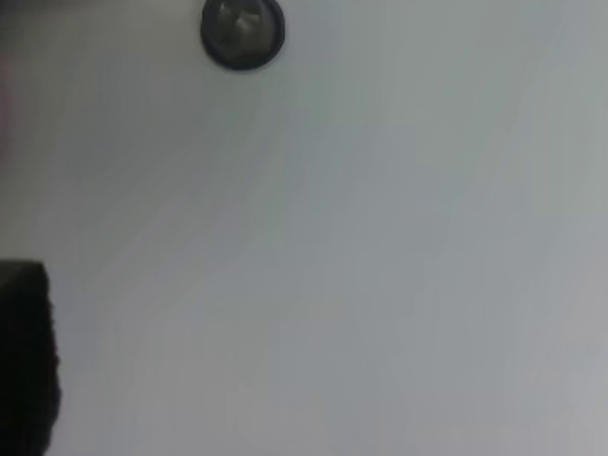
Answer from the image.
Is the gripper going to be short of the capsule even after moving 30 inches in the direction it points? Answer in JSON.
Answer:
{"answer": false}
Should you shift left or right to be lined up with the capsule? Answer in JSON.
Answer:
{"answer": "left"}
